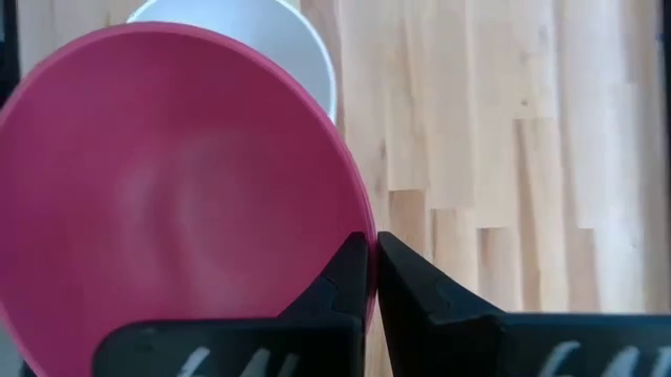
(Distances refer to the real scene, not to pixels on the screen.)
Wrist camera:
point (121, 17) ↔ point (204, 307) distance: 43 centimetres
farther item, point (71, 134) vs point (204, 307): Point (204, 307)
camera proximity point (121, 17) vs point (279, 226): Point (279, 226)
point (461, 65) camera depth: 36 centimetres
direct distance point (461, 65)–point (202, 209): 32 centimetres
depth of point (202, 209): 15 centimetres
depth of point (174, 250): 15 centimetres
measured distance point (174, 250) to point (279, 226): 5 centimetres
